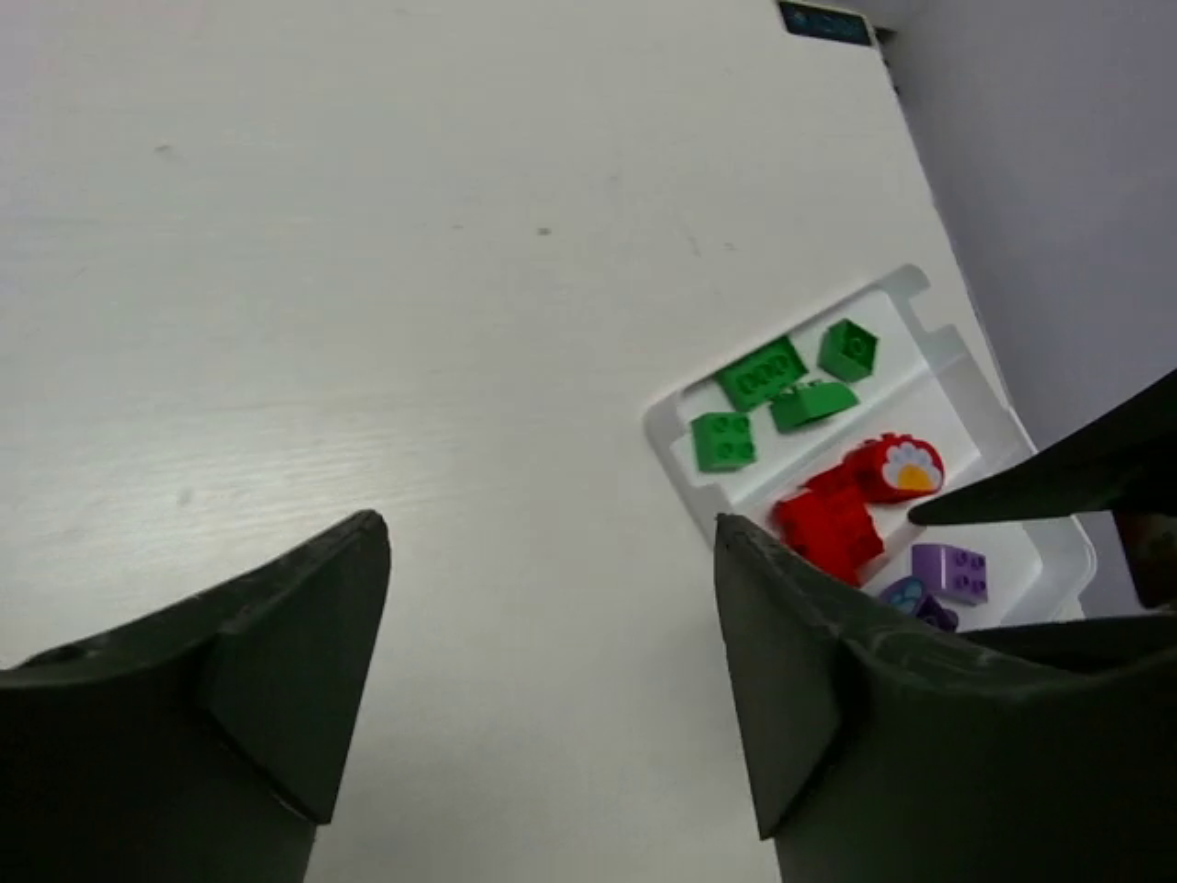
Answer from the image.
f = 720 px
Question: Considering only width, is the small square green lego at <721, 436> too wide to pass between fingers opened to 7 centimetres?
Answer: Nope.

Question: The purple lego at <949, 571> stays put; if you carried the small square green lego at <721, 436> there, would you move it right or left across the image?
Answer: Right.

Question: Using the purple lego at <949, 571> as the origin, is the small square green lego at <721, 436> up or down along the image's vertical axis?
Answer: Up.

